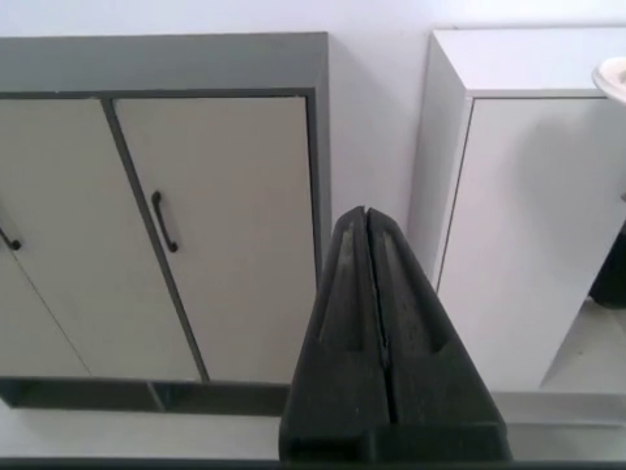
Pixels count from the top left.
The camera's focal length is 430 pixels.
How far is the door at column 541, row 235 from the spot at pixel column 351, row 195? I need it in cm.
44.9 centimetres
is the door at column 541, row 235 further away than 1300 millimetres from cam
No
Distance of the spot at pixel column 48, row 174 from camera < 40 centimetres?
No
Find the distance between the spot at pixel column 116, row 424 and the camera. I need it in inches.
43.9 inches
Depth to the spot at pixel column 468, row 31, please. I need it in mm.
769 millimetres
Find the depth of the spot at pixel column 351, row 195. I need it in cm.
102.4 centimetres
